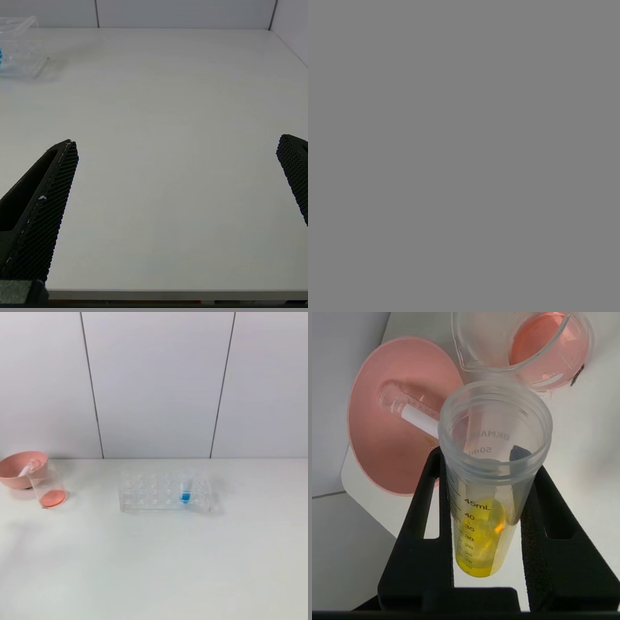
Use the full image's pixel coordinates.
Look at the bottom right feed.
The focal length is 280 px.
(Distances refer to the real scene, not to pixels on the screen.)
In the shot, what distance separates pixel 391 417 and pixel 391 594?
281 millimetres

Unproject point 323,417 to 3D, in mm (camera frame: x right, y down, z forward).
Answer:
(-184, -62, 348)

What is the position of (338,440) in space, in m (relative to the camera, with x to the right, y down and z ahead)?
(-0.182, -0.036, 0.388)

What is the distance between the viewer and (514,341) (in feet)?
0.893

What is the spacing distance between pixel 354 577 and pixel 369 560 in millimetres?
50

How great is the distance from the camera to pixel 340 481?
0.431 meters

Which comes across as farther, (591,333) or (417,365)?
(417,365)

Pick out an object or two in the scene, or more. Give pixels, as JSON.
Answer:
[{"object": "emptied clear tube", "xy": [409, 408]}]

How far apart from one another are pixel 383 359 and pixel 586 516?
25.2cm

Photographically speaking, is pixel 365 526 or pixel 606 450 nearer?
pixel 606 450

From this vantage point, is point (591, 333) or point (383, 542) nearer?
point (591, 333)

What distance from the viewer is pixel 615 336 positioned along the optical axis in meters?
0.237

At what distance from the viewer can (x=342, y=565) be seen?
0.558 metres

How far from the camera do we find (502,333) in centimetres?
26.2

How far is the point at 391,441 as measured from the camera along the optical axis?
32.3 centimetres

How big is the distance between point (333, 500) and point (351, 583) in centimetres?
28.6

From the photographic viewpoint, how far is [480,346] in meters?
0.208

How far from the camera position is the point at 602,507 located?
0.839ft
